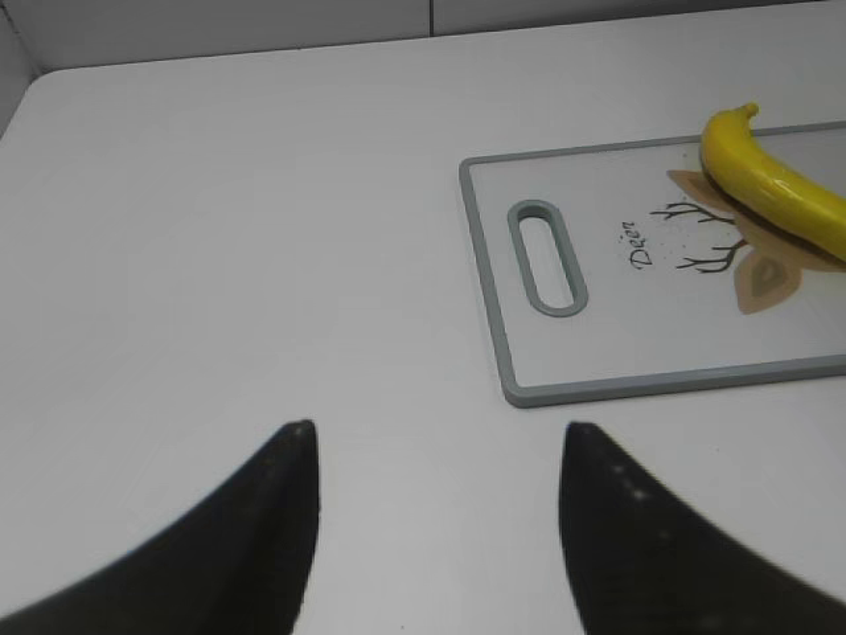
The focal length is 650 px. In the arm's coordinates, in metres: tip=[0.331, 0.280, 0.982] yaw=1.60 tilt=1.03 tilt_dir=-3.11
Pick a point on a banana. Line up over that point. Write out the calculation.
Banana: pixel (791, 201)
Going straight down, the gripper lands: below the picture
Offset right in the picture ≈ 0.235 m
Offset up in the picture ≈ 0.270 m
Picture right, in the arm's axes = (cos(yaw), sin(yaw)) = (cos(1.60), sin(1.60)) = (-0.029, 1.000)
Picture up, in the arm's axes = (-sin(yaw), cos(yaw)) = (-1.000, -0.029)
Move = offset right · picture right + offset up · picture up = 0.235 · (-0.029, 1.000) + 0.270 · (-1.000, -0.029) = (-0.277, 0.227) m
Target = tip + move = (0.331, 0.280) + (-0.277, 0.227) = (0.054, 0.507) m
Distance to move = √((-0.277)² + 0.227²) = 0.358 m
Lined up before the move (within 0.02 m)? 0.358 ≥ 0.02, so no
